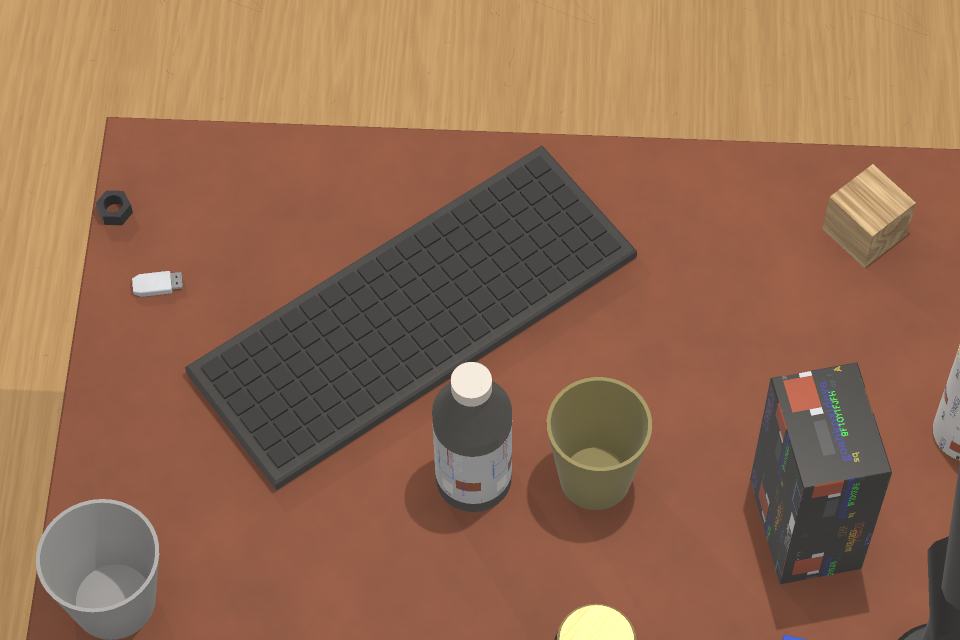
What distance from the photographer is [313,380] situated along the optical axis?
1.926 meters

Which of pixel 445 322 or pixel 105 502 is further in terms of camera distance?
pixel 445 322

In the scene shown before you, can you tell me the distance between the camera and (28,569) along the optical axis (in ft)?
8.292

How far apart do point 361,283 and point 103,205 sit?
0.759 ft

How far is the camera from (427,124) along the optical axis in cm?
279.9

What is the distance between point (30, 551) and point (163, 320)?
65.0cm

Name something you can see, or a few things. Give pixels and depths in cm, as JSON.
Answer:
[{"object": "block", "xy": [868, 215], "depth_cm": 195.9}, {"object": "box", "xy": [819, 472], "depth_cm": 171.2}]

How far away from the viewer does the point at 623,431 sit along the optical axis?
1.876 metres

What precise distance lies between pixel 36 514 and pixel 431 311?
770 millimetres

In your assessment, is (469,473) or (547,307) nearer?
(469,473)

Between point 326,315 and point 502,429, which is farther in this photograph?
point 326,315

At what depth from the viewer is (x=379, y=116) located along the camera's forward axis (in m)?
2.805

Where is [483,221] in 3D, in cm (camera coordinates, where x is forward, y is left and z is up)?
(199.8, -0.3, 8.1)

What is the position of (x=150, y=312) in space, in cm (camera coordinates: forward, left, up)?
(197.8, 26.9, 0.6)

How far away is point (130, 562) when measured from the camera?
73.08 inches

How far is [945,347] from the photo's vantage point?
195.5 cm

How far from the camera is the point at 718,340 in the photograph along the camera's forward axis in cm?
196.0

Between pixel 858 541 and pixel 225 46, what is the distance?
1.294 meters
